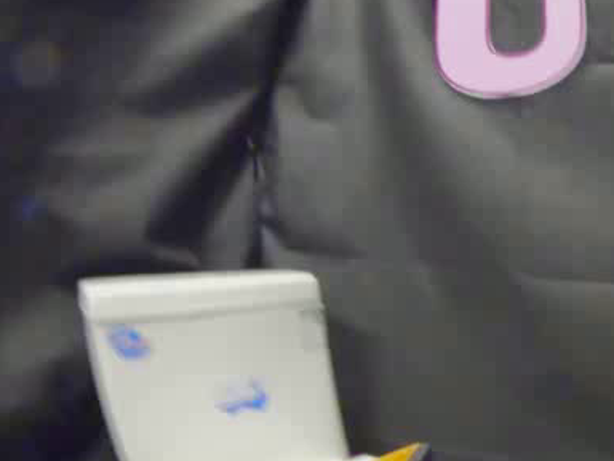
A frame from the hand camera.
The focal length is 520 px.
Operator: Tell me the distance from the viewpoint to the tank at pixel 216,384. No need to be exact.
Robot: around 0.63 meters
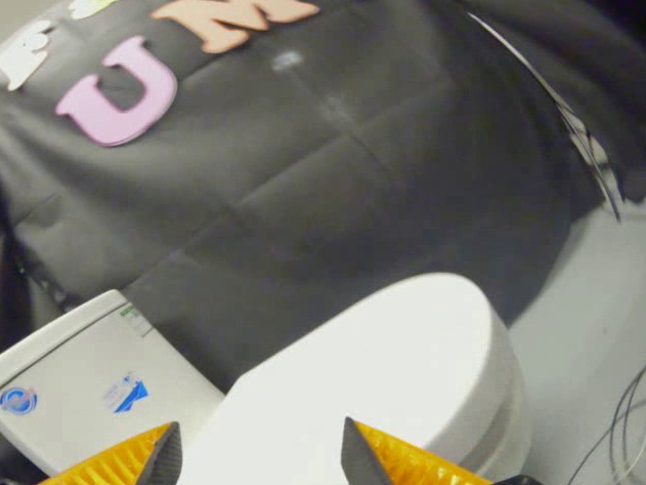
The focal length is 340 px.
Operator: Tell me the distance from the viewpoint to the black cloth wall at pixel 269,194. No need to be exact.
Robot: around 0.69 meters
